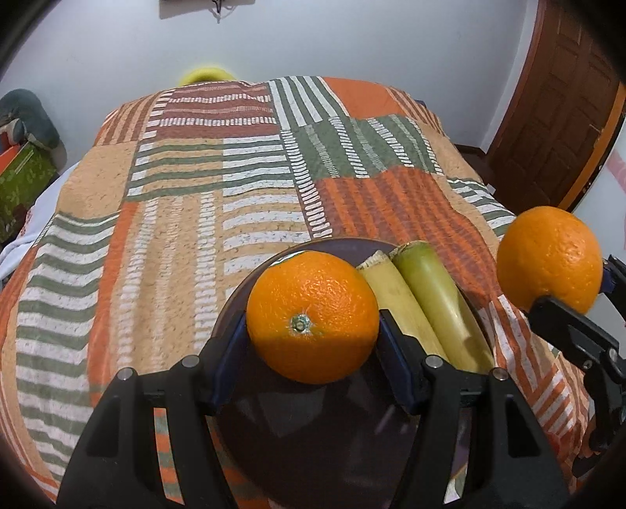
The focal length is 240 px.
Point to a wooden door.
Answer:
[559, 117]

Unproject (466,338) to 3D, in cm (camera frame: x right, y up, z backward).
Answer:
(9.5, -5.4, -12.1)

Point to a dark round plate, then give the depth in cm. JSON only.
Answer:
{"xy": [313, 450], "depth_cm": 10.2}

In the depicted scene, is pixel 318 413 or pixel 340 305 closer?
pixel 340 305

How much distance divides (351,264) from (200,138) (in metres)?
0.26

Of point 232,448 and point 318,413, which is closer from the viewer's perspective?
point 232,448

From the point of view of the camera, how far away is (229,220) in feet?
0.68

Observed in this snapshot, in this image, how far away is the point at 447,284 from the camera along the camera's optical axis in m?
0.14

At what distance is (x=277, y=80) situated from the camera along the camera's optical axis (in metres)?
0.37

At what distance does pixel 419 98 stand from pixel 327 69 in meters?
0.64

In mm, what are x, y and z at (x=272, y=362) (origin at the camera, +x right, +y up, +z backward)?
(-18, -48, -95)

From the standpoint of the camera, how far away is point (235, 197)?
226 millimetres

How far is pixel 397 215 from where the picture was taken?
224 mm

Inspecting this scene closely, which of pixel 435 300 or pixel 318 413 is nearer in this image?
pixel 318 413

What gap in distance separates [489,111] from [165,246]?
223.2 centimetres

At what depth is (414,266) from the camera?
14.9 cm

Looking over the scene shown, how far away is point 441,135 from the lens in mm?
373

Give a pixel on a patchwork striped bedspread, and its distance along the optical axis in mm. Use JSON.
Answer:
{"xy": [219, 204], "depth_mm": 219}

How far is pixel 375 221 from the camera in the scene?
0.726ft

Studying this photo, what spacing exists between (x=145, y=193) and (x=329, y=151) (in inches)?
8.64
